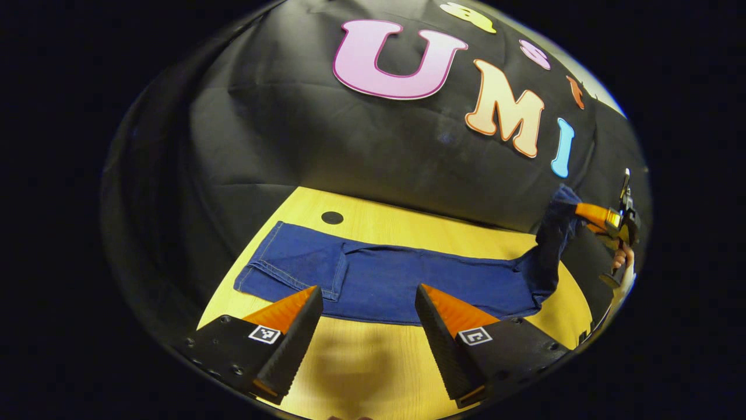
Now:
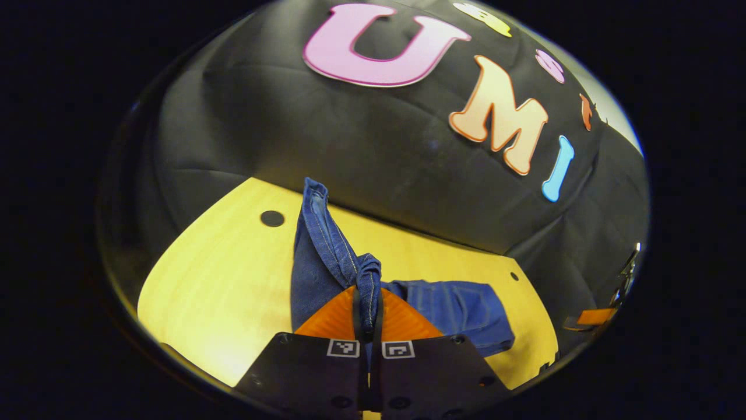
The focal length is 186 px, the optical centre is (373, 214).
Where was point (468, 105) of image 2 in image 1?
[477, 106]
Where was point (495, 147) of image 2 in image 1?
[505, 137]
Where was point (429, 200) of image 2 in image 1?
[459, 189]
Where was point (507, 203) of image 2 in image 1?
[523, 184]
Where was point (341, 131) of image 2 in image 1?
[380, 139]
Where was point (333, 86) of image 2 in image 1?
[367, 99]
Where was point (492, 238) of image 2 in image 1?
[515, 217]
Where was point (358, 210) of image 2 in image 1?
[399, 204]
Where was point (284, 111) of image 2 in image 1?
[327, 125]
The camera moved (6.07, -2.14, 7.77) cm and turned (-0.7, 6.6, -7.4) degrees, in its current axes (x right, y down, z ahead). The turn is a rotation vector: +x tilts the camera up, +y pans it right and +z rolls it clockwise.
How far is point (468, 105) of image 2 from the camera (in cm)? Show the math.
Same point in image 1: (477, 106)
Lens distortion: too large to triangulate
Depth ≈ 29.4 cm
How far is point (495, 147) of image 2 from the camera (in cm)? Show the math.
Same point in image 1: (505, 137)
Lens distortion: too large to triangulate
Depth ≈ 35.4 cm
